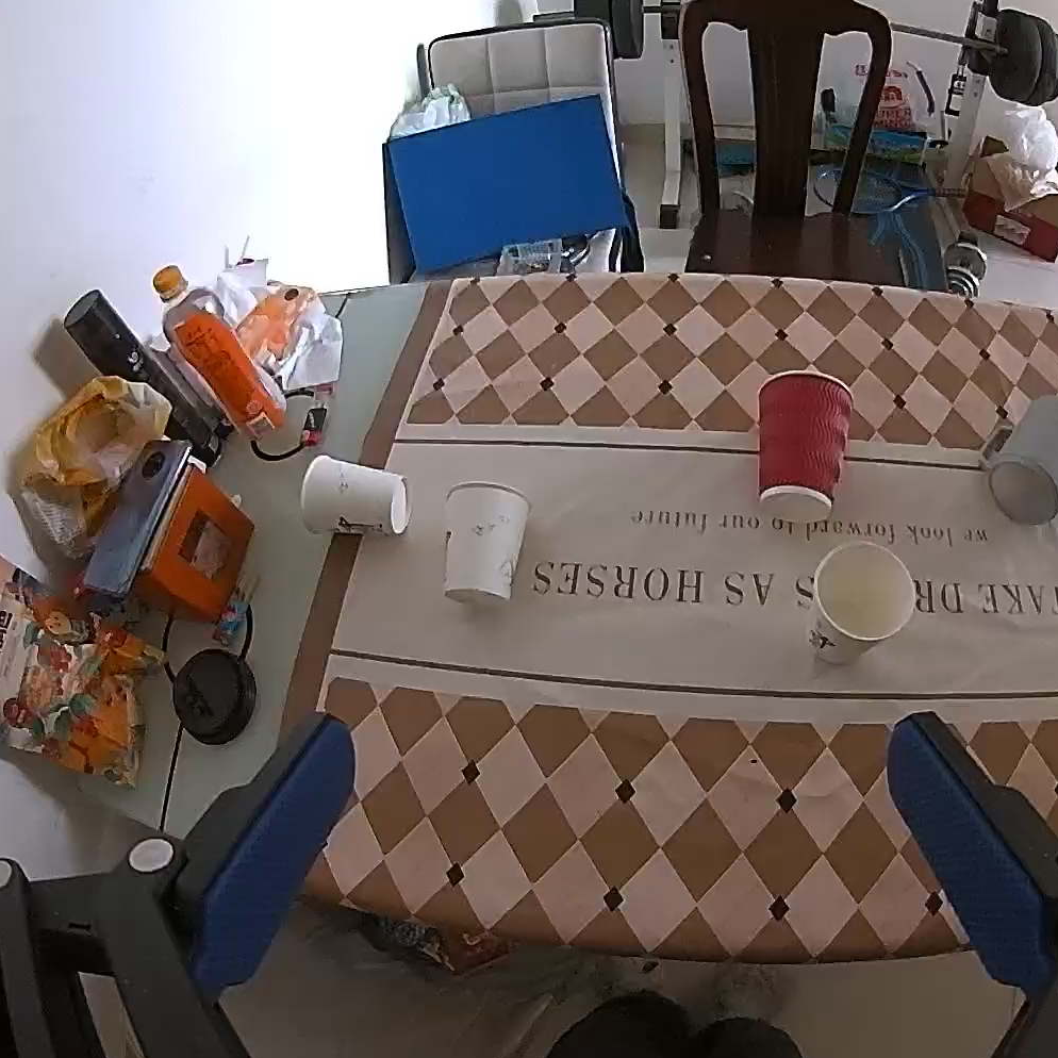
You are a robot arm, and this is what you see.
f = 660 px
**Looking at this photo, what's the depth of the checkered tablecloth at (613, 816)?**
roughly 17.9 inches

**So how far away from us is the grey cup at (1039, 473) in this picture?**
roughly 19.0 inches

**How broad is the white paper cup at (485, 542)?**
roughly 2.4 inches

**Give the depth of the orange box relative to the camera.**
roughly 19.9 inches

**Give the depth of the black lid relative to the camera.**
roughly 19.5 inches

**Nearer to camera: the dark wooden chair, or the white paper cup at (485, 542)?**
the white paper cup

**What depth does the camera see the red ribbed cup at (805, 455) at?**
roughly 20.4 inches

